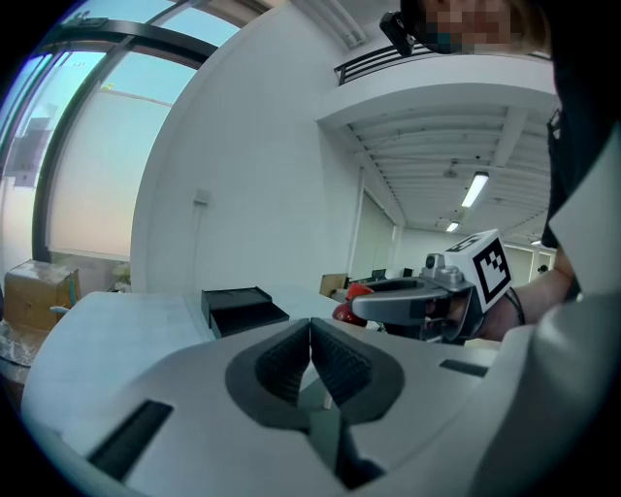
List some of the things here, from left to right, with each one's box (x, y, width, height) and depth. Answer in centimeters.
black box: [201, 287, 88, 52], 45.0 cm
cardboard box: [319, 274, 28, 24], 182.8 cm

